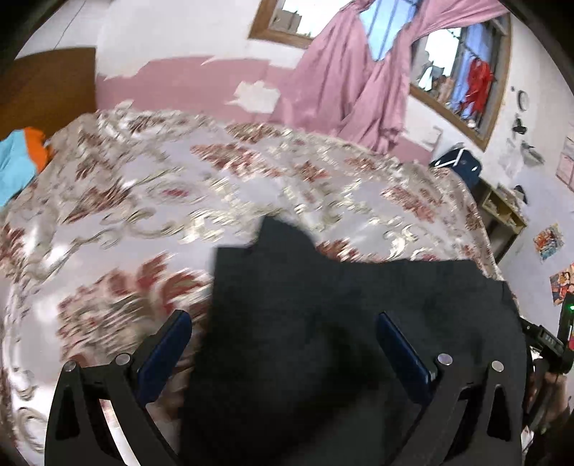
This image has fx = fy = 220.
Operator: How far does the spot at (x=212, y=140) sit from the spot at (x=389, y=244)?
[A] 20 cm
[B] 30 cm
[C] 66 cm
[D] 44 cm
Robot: D
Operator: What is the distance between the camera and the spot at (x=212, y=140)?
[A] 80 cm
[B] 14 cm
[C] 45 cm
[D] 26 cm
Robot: C
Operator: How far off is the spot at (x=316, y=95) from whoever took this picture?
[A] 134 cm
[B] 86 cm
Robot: B
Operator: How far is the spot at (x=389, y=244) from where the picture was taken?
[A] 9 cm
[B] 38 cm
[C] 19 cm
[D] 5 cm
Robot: B
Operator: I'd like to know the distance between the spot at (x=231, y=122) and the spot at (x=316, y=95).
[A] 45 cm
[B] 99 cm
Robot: A
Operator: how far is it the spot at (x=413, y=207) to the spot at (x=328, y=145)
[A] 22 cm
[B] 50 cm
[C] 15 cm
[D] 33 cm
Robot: B
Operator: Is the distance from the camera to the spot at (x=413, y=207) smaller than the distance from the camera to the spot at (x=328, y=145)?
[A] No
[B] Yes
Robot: B
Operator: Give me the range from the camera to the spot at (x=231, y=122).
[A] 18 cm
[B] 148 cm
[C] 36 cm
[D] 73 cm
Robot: D
